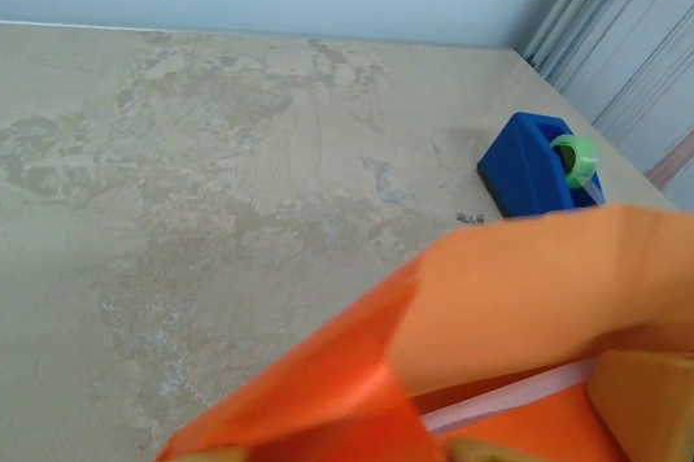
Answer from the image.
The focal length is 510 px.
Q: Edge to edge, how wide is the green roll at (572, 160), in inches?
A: 1.1in
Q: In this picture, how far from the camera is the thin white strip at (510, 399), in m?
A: 0.137m
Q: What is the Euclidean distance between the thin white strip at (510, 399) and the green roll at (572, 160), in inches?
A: 13.3in
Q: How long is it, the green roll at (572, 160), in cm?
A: 4.4cm
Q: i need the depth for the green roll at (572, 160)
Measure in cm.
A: 41.2cm
